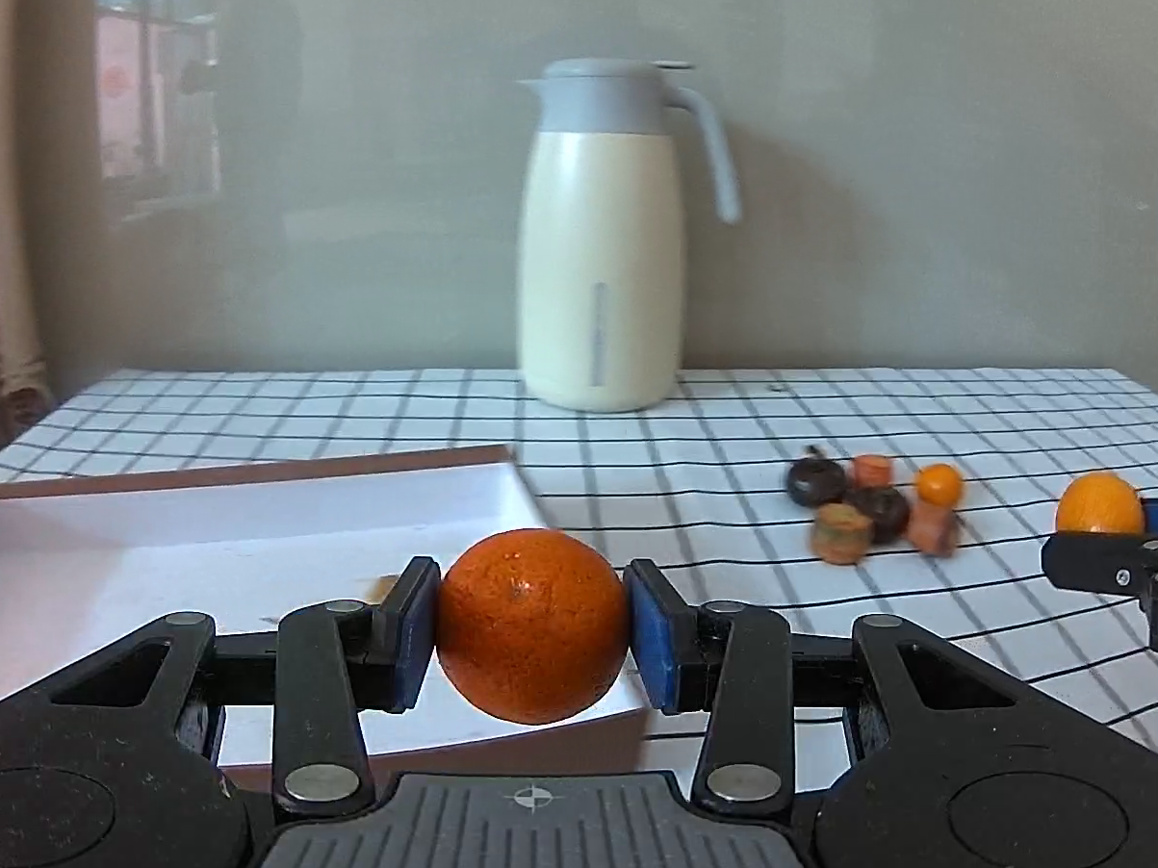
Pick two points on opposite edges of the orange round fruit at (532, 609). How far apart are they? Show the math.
Real size ~ 3.8 cm
Opposite edges: (532, 529), (532, 724)
Size in the image = 724 - 529 = 195 px
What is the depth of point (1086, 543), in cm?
17.0
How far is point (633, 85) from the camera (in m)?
0.50
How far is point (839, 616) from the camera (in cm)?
33.1
